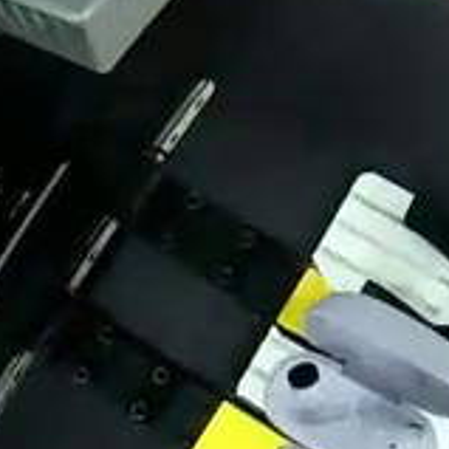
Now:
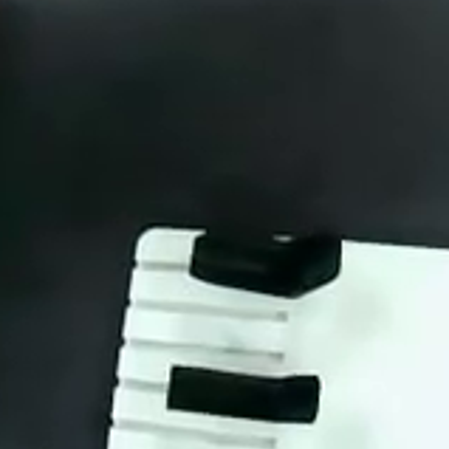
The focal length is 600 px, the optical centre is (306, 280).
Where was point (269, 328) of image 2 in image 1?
[435, 286]
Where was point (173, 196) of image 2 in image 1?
[391, 155]
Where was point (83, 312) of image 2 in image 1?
[289, 210]
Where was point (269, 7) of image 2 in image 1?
out of view
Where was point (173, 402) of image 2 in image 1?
hidden
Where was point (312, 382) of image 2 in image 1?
out of view
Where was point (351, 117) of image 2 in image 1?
out of view
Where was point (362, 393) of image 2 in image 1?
out of view
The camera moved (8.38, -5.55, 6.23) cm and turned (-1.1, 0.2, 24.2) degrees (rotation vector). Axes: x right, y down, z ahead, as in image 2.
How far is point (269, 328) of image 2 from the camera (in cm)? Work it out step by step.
In image 1: (435, 286)
Lens distortion: small
With the camera's turn undone = (435, 286) rotated by (1.1, -0.2, -24.2) degrees = (422, 222)
Disparity in x = 422 - 269 = 153 px
Pixels from centre = 422 - 306 = 116 px
Depth = (focal length * move right - pixels from centre * move ahead) / disparity = (600 * 8.38 - 116 * 6.23) / 153 = (5028 - 722.68) / 153 = 4305.32 / 153 = 28.1 cm
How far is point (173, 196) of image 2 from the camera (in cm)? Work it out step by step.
In image 1: (391, 155)
Lens distortion: small
With the camera's turn undone = (391, 155) rotated by (1.1, -0.2, -24.2) degrees = (328, 120)
Disparity in x = 328 - 173 = 155 px
Pixels from centre = 328 - 306 = 22 px
Depth = (focal length * move right - pixels from centre * move ahead) / disparity = (600 * 8.38 - 22 * 6.23) / 155 = (5028 - 137.06) / 155 = 4890.94 / 155 = 31.6 cm
